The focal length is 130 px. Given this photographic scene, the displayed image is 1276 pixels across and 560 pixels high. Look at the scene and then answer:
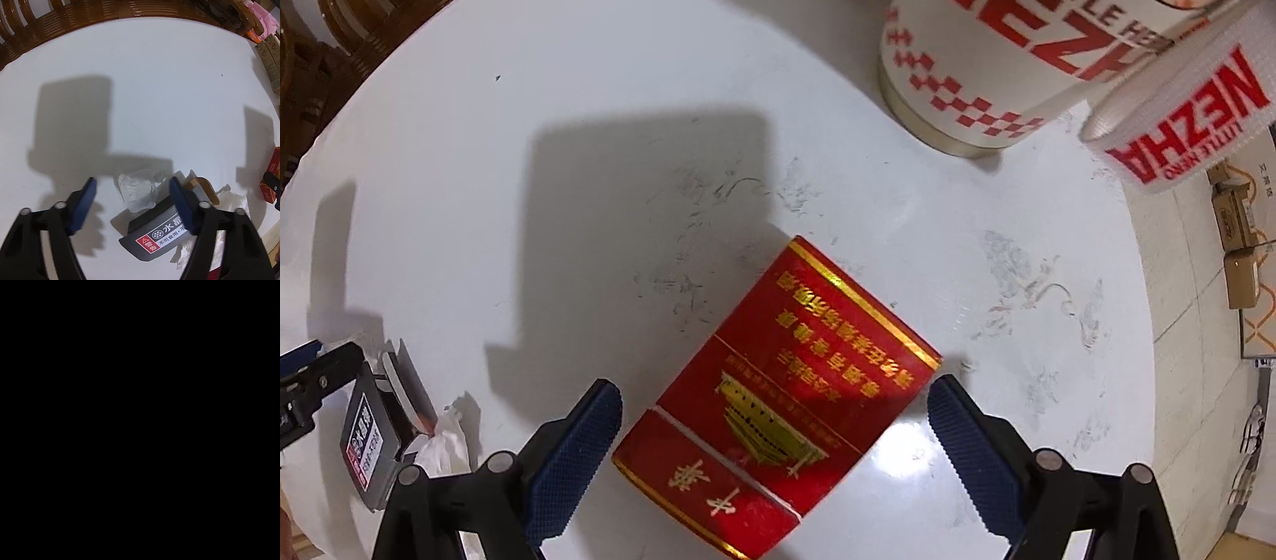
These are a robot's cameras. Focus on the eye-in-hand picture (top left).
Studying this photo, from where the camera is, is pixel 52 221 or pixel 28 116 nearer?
pixel 52 221

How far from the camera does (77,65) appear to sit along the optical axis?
0.449ft

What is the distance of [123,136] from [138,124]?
0.019 m

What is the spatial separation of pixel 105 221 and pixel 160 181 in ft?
0.257

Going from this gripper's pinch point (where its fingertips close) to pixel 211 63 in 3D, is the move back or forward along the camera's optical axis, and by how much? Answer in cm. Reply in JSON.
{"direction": "forward", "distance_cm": 2.1}

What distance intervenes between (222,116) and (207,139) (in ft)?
0.131

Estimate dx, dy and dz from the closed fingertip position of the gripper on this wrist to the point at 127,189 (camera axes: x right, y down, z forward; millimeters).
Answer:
(-6, 12, 2)

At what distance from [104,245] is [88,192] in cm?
10.0

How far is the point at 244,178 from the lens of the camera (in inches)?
5.55

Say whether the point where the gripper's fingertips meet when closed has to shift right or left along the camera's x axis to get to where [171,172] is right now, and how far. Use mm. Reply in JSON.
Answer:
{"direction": "right", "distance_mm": 41}

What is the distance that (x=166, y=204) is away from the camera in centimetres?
11.8

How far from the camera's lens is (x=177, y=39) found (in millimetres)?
149

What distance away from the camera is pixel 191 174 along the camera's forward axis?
0.137 metres

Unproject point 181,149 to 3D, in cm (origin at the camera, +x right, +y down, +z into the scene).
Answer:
(4.4, 1.0, 13.8)

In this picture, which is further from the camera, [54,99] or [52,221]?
[54,99]

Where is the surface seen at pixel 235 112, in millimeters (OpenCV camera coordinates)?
(133, -40, 146)

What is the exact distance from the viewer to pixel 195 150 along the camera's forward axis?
13.9 centimetres

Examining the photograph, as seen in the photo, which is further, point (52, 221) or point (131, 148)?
point (131, 148)

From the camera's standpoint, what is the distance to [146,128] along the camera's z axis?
5.38 inches

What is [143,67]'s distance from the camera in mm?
142

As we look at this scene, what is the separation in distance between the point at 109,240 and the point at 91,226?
1.15 inches

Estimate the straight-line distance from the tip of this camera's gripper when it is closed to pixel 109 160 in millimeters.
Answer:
30

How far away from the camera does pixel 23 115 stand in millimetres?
127

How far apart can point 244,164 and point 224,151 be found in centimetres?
4.6

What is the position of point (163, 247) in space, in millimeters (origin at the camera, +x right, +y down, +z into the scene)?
(27, 112, 103)
